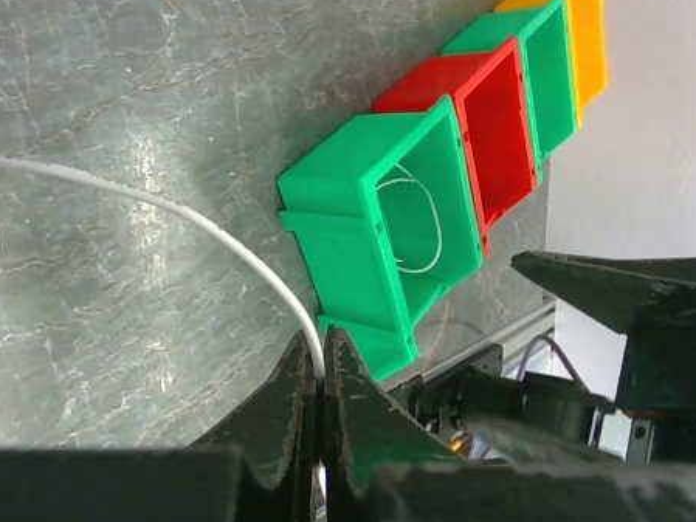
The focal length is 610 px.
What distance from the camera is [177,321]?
1.136ft

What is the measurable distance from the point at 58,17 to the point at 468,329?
50.9 cm

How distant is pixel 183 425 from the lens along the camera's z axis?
1.179ft

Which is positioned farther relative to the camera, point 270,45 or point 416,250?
point 416,250

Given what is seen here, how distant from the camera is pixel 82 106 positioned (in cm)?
28.6

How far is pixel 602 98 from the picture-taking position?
0.809m

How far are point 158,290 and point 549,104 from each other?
46.4 cm

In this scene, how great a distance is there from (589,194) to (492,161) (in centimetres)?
33.9

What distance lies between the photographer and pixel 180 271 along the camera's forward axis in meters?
0.344

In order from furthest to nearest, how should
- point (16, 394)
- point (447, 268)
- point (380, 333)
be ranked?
point (447, 268)
point (380, 333)
point (16, 394)

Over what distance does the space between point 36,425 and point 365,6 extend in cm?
35.6

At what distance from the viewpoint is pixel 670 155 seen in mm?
772

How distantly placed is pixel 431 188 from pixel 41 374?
0.294 metres

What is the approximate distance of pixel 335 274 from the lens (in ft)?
1.365

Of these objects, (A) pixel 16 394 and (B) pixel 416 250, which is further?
(B) pixel 416 250

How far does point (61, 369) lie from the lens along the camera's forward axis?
293mm

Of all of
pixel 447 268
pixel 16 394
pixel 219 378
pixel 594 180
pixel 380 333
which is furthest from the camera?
pixel 594 180

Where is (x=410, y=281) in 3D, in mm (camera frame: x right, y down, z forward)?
(52, 17, 512)

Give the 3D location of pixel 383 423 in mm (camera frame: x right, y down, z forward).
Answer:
(5, 23, 86)

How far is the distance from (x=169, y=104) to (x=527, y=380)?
1.412 ft

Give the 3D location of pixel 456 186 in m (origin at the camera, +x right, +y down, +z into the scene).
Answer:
(0.079, -0.055, 0.448)

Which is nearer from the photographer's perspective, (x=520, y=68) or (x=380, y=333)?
(x=380, y=333)

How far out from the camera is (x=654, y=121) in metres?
0.776
